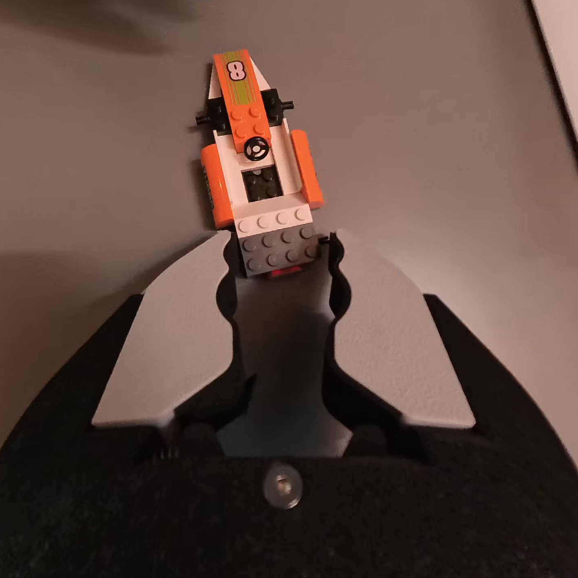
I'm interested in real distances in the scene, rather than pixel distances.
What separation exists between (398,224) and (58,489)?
0.148m

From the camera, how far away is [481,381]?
2.87 inches

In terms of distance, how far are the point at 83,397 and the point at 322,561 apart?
2.06 inches

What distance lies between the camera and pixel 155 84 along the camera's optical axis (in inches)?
5.63

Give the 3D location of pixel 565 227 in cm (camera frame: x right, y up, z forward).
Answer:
(14.0, 3.3, 16.6)

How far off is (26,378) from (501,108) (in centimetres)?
25.5

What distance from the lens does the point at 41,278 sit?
0.444 ft

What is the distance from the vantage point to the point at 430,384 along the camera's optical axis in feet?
0.235

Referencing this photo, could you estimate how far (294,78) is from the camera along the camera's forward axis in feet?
0.497

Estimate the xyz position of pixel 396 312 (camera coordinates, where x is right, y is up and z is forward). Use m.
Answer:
(0.028, -0.005, 0.089)

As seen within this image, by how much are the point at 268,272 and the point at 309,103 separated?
87 millimetres

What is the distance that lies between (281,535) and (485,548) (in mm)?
27

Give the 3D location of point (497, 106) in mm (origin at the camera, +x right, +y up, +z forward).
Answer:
(109, 97, 164)

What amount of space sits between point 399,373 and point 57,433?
0.222ft

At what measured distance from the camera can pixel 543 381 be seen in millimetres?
161

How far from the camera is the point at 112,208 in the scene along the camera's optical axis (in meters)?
0.140

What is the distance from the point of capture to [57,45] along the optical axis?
138 mm

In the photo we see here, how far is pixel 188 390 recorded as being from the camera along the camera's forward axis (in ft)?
0.228
